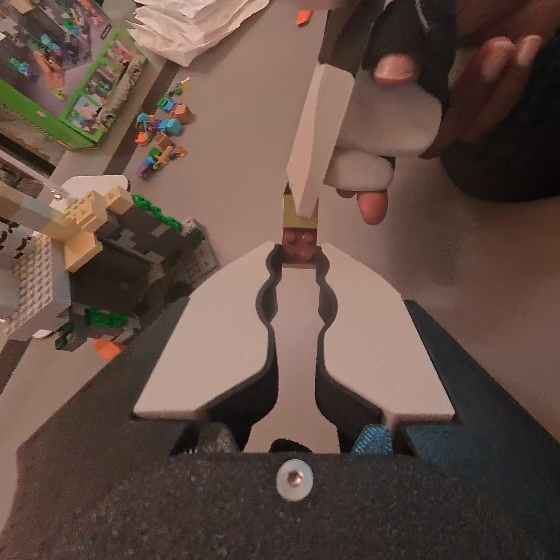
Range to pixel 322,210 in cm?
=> 26.8 cm
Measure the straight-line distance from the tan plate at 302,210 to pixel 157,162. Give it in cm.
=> 34.2 cm
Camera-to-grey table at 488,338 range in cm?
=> 18.1 cm
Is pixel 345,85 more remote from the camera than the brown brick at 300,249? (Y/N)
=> N
